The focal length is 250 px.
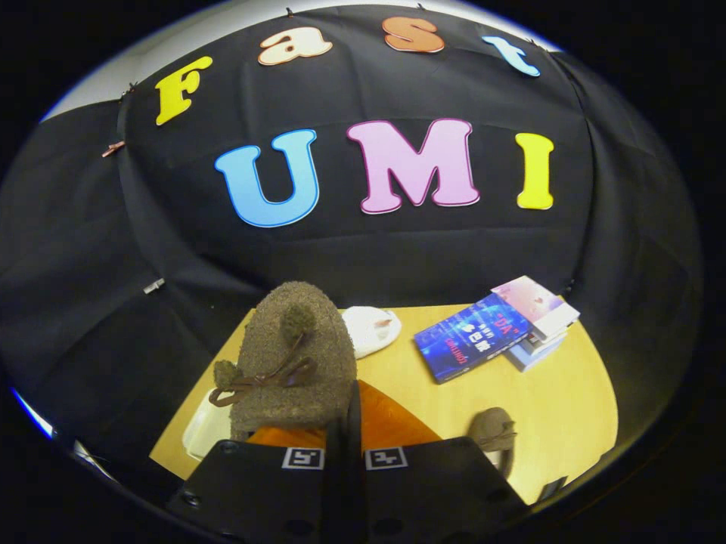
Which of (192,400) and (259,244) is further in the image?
(259,244)

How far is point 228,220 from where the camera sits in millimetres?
760

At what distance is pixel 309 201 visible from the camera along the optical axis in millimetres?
716

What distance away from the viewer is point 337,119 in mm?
576

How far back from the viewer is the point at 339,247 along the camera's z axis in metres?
0.795

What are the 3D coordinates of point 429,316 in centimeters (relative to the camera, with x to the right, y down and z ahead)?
(20.9, 15.7, 74.8)

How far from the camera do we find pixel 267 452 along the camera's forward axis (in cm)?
5.9

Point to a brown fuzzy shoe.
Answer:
[292,363]

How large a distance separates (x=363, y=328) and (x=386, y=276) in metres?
0.300

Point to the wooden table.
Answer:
(560,408)

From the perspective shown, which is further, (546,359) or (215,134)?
(215,134)

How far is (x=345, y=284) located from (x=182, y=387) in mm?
912

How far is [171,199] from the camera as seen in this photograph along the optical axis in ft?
2.321

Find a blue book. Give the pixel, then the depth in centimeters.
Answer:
(470, 338), 54.6 centimeters

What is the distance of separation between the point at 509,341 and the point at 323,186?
27.13 inches

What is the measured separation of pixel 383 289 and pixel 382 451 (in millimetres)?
808

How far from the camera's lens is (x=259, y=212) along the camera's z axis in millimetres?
741

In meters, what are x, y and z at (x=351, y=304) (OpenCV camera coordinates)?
(-0.043, 0.137, 0.918)

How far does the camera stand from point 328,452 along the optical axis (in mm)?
67
